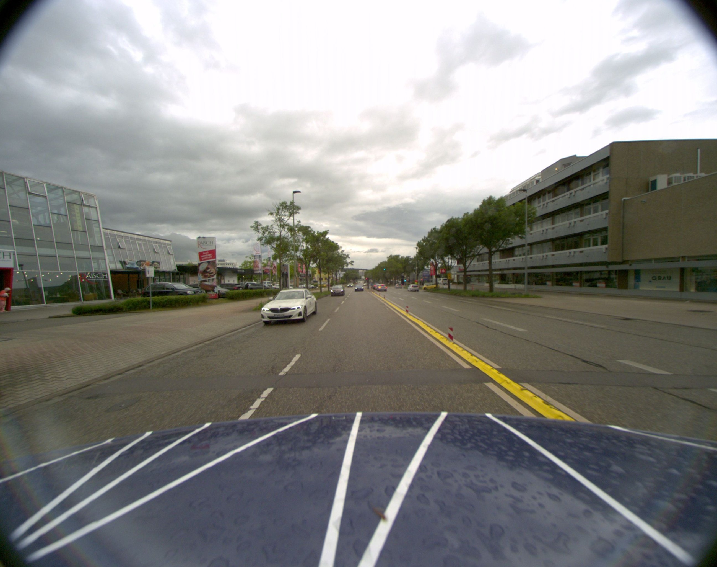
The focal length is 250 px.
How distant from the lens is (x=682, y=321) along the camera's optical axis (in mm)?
10189

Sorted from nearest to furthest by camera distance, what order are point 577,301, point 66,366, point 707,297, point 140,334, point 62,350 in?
1. point 66,366
2. point 62,350
3. point 140,334
4. point 577,301
5. point 707,297

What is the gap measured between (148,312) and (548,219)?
1957 inches

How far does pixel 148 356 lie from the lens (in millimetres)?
6379

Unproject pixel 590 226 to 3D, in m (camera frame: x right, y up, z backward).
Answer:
(27.81, 7.27, -30.40)

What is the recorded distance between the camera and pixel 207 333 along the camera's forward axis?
30.4 ft

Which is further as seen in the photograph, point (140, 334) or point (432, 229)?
point (432, 229)

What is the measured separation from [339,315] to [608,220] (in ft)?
110

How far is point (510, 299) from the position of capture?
23.7 metres

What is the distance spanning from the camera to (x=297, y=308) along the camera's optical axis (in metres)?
10.6

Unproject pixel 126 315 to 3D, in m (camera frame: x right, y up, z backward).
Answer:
(-12.91, -1.59, -13.95)

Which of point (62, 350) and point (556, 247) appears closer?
point (62, 350)

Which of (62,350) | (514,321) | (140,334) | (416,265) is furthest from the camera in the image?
(416,265)

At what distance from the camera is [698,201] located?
21316 millimetres

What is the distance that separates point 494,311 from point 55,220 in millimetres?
37483

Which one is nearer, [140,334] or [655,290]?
[140,334]

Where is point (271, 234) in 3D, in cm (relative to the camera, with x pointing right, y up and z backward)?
(-632, 372, -1801)

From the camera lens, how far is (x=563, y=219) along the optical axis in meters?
36.3

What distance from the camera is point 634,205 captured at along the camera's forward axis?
87.0 feet

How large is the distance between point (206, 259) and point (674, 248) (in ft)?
139

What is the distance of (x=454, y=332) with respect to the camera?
831cm

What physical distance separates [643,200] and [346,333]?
3529cm

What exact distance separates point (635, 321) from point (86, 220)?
40.3 meters
